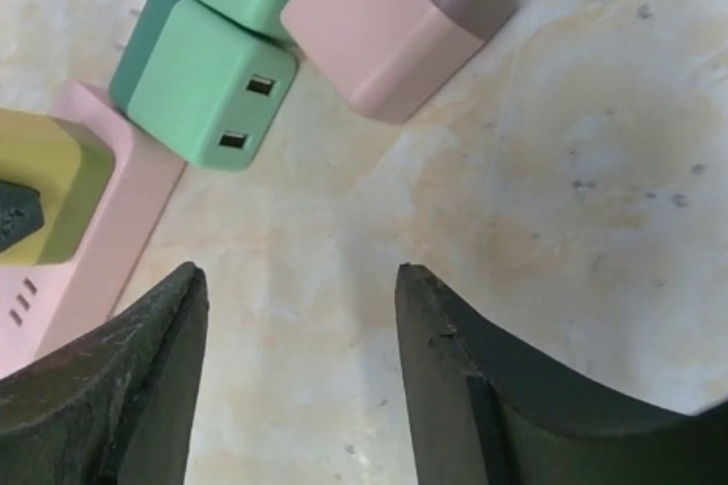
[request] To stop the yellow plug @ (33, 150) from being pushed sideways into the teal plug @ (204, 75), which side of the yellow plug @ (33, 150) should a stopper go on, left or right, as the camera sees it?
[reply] right
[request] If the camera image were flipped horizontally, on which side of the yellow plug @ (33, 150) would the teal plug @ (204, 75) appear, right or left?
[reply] left
